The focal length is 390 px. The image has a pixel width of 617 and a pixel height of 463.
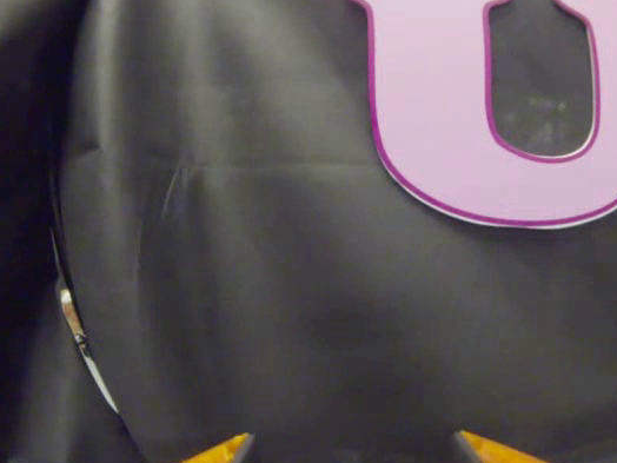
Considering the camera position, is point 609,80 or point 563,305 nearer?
point 609,80

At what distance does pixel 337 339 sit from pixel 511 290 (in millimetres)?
178

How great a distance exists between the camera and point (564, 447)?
0.324 metres

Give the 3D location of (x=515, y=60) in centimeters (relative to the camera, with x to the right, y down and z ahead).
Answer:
(17.3, -18.4, 27.8)

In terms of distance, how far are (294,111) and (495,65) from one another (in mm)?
183

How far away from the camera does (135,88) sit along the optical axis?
0.901ft

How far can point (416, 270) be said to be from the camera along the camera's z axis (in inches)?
13.32

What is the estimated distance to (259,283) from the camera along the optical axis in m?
0.350

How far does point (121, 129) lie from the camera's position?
0.275 meters

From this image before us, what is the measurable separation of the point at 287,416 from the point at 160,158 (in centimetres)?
31.9

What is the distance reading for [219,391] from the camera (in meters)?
0.354

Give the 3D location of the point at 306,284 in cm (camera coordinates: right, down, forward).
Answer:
(-0.2, 5.5, 35.2)

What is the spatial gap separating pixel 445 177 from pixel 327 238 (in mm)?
122

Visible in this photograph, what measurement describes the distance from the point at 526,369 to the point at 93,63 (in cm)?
52.3

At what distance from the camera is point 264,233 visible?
0.344 metres

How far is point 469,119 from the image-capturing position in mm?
302

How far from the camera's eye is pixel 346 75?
313 millimetres

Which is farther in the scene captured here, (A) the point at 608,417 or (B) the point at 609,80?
(A) the point at 608,417

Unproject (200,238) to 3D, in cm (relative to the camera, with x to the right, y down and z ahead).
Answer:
(-9.5, 0.5, 33.0)

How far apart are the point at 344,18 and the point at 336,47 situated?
0.116ft
